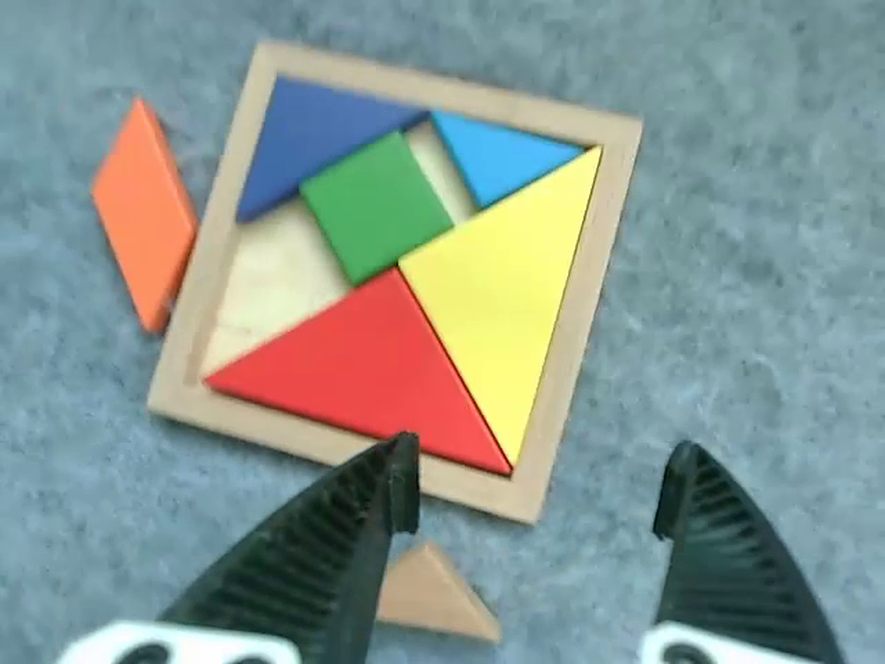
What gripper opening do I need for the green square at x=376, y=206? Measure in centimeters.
3.4 centimeters

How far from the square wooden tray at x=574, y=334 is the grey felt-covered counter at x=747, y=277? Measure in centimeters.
5.4 centimeters

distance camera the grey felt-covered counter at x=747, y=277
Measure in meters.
0.183 meters

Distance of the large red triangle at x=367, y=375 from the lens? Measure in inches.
7.1 inches

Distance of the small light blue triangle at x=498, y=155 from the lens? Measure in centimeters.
18.4 centimeters

